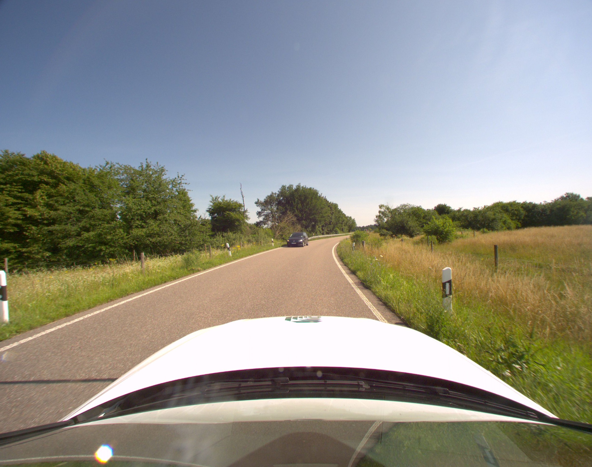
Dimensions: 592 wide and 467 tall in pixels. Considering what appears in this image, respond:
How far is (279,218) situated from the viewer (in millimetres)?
49632

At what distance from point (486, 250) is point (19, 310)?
24803mm

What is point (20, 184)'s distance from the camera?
57.8ft

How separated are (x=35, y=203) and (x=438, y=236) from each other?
38.9 metres

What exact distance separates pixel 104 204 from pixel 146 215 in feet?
13.3

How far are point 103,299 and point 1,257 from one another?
65.4ft

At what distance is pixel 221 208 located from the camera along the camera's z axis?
29.3 metres

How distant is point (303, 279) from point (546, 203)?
294 ft

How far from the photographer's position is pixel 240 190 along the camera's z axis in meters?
30.0

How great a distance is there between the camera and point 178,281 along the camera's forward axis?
708cm

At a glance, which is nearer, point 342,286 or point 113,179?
point 342,286

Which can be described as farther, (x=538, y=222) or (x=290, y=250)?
(x=538, y=222)

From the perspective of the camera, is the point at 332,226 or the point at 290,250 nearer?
the point at 290,250

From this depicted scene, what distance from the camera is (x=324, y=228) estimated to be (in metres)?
60.9

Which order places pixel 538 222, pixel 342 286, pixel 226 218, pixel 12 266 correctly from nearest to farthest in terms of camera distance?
pixel 342 286 → pixel 12 266 → pixel 226 218 → pixel 538 222

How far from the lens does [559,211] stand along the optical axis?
5791cm

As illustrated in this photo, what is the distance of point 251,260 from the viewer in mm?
12410

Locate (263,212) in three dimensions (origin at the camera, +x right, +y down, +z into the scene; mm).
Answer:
(-8321, -4470, 49758)

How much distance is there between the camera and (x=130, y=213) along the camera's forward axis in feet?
64.3

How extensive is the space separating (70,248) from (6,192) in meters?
5.27

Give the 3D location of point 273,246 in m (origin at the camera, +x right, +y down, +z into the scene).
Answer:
(-2.75, 1.42, 22.78)

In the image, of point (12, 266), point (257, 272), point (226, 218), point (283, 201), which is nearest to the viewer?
point (257, 272)

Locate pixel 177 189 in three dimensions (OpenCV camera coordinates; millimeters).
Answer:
(-13124, -4460, 23633)
